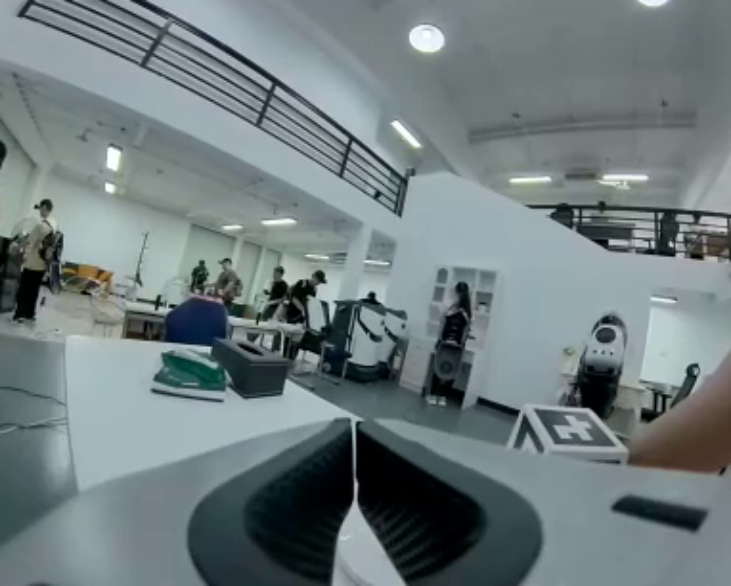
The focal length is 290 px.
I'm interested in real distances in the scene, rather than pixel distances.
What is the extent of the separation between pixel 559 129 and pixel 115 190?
8.855m

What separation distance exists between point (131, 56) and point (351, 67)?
3282 millimetres

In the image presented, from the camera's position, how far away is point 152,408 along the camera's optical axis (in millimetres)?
448

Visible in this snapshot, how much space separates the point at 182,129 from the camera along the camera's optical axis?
2.356m

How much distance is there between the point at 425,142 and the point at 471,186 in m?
1.648

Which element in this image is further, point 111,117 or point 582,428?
point 111,117

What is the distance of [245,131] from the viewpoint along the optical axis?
288.9cm

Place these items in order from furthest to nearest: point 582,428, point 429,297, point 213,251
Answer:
point 213,251, point 429,297, point 582,428

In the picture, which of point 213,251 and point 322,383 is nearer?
point 322,383

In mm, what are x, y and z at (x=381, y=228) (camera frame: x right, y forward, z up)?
(281, 4811, 1094)

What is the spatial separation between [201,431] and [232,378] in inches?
9.37

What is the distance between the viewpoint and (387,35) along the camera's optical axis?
12.468 feet

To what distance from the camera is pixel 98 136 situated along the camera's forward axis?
8.588 ft

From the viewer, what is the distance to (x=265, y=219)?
16.702 ft

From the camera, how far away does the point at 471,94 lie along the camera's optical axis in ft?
15.364

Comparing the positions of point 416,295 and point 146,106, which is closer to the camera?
point 146,106

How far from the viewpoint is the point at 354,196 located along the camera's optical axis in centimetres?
431.0

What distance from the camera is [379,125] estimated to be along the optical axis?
4745 millimetres

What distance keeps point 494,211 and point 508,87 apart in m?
2.586

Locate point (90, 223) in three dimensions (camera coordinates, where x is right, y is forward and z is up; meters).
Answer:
(-5.264, 4.104, 1.294)

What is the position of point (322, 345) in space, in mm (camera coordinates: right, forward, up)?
(-494, 3264, -610)

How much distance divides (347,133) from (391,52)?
178.8cm

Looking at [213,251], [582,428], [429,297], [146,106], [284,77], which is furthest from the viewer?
[213,251]
